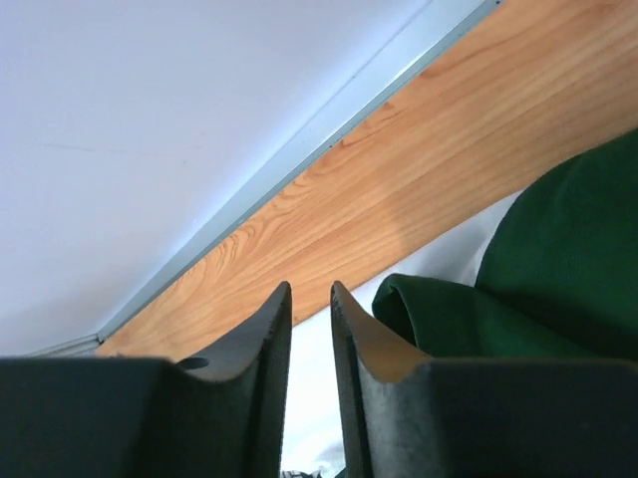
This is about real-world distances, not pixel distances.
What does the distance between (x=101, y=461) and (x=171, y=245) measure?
0.433 m

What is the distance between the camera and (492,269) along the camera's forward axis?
0.558 feet

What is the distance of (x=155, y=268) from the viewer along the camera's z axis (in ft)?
1.684

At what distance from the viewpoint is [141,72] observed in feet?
0.556

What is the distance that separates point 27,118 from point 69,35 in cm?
5.4

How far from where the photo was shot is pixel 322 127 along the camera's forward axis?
0.264m

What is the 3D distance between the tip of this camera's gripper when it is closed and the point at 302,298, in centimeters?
15.8

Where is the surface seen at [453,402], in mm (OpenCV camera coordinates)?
(16, 20, 45)

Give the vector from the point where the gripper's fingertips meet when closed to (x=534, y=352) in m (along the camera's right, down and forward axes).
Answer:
(0.089, 0.026, 0.004)

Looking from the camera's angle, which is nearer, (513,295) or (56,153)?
(513,295)

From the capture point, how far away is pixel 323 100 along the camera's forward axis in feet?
0.824

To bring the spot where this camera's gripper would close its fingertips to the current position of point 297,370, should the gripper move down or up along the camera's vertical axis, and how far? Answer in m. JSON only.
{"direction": "down", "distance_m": 0.092}

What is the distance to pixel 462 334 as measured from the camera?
169 millimetres

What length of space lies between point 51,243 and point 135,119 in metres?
0.178

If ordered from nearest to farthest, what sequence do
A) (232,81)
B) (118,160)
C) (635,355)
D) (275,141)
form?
(635,355), (232,81), (118,160), (275,141)

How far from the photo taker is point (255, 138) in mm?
269

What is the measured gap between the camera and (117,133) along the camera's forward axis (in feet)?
0.676

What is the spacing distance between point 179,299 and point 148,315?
0.443ft

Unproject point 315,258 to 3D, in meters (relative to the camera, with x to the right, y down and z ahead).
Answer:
(0.001, 0.016, 0.285)

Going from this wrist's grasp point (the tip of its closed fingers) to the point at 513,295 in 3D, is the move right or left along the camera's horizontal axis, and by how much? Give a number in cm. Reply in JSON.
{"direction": "right", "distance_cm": 8.8}

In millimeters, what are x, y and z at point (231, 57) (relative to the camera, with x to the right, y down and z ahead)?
(-39, -85, 182)

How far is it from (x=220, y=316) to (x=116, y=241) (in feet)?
0.418

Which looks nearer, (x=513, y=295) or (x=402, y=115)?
(x=513, y=295)

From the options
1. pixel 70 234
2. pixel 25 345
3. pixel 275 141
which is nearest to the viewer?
pixel 275 141

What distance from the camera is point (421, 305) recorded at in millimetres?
171

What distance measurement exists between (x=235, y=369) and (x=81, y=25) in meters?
0.139
